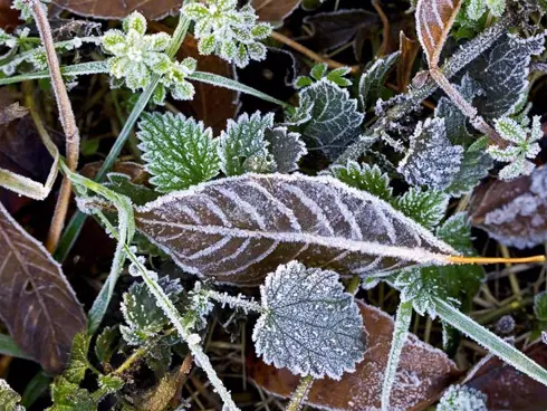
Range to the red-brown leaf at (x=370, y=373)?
13 in
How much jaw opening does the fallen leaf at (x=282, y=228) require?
1 in
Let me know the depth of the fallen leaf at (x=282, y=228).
12 in
